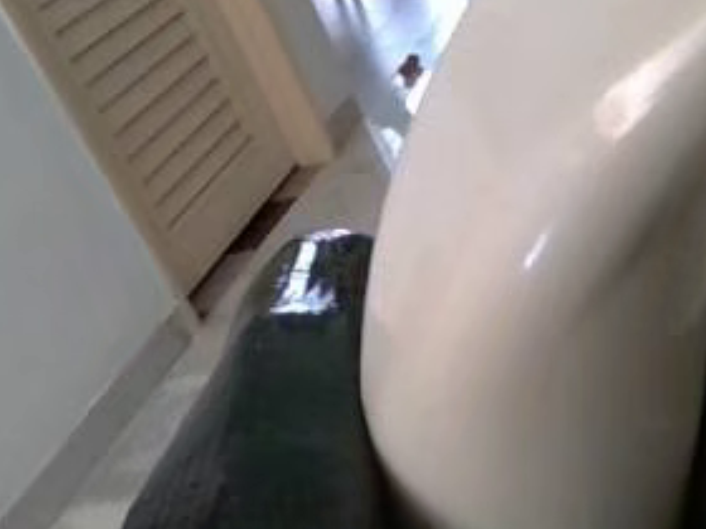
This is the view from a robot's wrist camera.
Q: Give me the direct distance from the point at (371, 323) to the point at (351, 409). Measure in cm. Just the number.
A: 0.5
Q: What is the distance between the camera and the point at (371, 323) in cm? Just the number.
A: 6.1
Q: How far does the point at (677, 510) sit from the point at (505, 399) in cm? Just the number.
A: 1.5
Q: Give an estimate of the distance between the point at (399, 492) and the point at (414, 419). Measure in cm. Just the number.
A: 0.5
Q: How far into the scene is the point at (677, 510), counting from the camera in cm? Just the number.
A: 6.2
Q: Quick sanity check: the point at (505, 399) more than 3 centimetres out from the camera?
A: Yep
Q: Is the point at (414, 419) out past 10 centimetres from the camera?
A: Nope
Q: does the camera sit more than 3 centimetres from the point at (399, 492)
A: Yep
